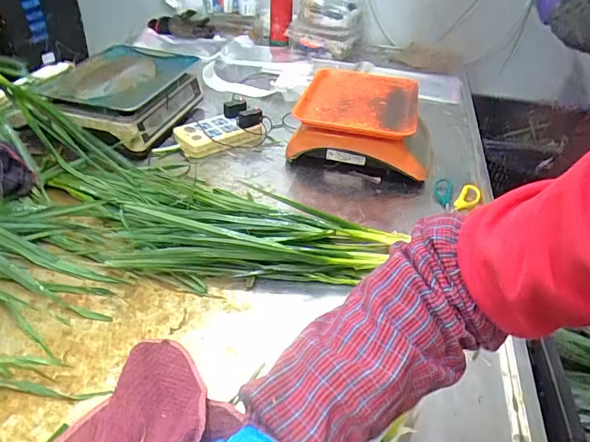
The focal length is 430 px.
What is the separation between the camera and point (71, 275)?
0.618 m

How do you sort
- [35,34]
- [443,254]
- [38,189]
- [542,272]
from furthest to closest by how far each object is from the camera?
[35,34] → [38,189] → [443,254] → [542,272]

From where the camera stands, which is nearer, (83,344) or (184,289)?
(83,344)

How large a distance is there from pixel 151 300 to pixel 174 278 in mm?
46

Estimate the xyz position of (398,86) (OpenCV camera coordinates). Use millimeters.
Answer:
(239, -310, 992)

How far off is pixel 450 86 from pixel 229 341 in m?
1.165

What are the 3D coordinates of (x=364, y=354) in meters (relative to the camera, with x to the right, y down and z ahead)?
(0.052, 0.101, 0.324)

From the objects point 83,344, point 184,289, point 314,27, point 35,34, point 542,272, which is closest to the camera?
point 542,272

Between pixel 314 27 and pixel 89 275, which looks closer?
pixel 89 275

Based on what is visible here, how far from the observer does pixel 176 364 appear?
20.30 inches

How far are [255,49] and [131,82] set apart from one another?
57.4 cm

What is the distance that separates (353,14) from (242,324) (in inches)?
44.18

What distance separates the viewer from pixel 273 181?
2.773ft

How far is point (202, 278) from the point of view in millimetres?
628

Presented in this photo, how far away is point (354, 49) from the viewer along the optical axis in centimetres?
144.0

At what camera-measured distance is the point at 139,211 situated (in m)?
0.670

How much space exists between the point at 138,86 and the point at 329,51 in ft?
2.225

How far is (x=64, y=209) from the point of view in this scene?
2.279 feet

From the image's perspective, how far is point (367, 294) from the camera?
0.358 meters

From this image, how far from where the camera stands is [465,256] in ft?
1.111

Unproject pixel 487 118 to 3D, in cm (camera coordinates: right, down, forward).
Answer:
(70.9, -37.8, 157.7)

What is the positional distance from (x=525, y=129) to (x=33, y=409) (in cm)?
172.4

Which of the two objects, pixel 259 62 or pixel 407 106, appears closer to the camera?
pixel 407 106
